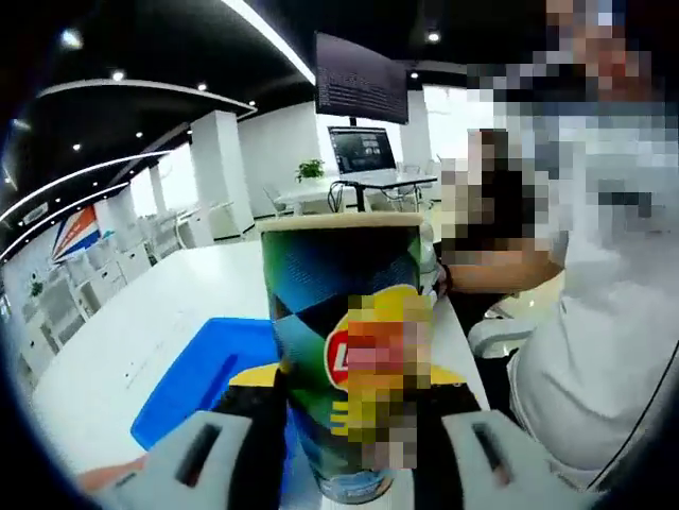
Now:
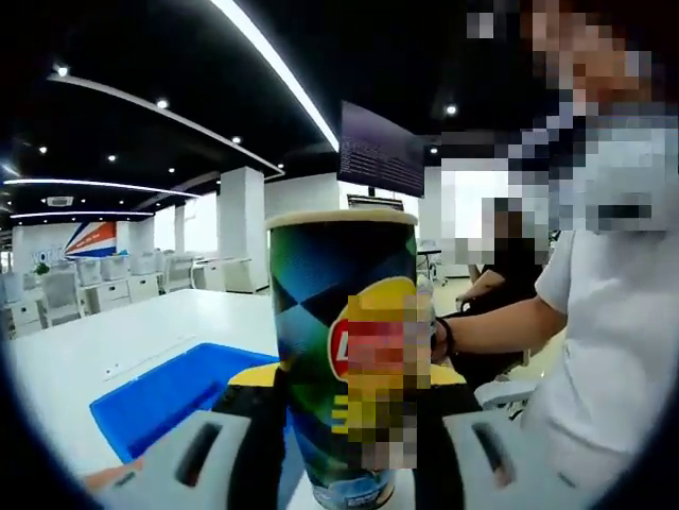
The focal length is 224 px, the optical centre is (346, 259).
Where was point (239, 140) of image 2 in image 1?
[205, 86]
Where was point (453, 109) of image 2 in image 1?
[436, 36]
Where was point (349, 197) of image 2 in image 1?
[330, 128]
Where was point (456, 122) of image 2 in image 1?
[439, 47]
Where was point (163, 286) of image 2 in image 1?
[153, 252]
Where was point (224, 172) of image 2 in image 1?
[193, 121]
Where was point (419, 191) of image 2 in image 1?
[403, 118]
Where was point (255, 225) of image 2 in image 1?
[233, 167]
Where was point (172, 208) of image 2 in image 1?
[146, 171]
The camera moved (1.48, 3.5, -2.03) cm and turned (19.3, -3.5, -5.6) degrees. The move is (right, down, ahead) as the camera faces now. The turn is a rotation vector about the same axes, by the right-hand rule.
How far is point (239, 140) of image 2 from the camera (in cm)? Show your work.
Same point in image 1: (205, 86)
Lens distortion: too large to triangulate
Depth by eye: about 290.6 cm
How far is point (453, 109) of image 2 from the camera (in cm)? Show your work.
Same point in image 1: (436, 36)
Lens distortion: too large to triangulate
Depth by eye: about 236.7 cm
